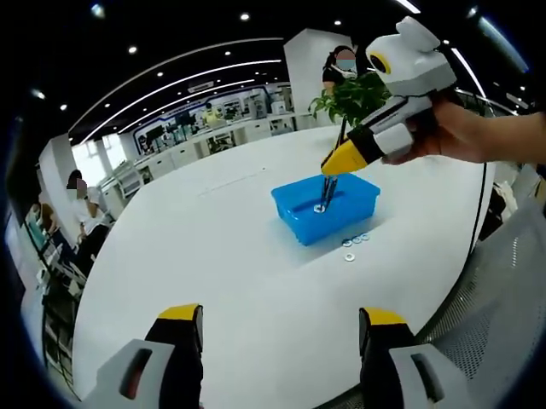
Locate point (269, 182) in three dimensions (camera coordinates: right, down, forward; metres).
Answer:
(-0.039, -0.103, 0.492)

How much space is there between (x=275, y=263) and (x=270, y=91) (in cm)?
563.8

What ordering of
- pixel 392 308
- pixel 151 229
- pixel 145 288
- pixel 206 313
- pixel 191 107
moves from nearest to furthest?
pixel 392 308
pixel 206 313
pixel 145 288
pixel 151 229
pixel 191 107

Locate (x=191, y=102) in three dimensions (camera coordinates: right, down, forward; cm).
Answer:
(-257.1, -329.6, 377.0)

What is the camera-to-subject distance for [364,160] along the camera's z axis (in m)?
0.15

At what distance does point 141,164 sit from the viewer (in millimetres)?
1952

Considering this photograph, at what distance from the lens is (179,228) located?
385 millimetres

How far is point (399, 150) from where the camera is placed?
0.414 feet

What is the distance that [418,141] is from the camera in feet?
0.45

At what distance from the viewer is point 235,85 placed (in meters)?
3.94

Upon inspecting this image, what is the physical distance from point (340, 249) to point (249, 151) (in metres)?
0.73

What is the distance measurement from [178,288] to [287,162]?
20.34 inches

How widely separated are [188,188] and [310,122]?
9.810ft

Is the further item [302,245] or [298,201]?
[298,201]

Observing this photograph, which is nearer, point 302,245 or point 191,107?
point 302,245

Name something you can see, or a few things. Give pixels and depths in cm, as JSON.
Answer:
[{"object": "container", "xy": [299, 210], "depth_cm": 34.8}]

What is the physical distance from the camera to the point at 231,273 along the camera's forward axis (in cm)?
26.0

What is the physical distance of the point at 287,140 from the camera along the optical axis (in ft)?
2.98
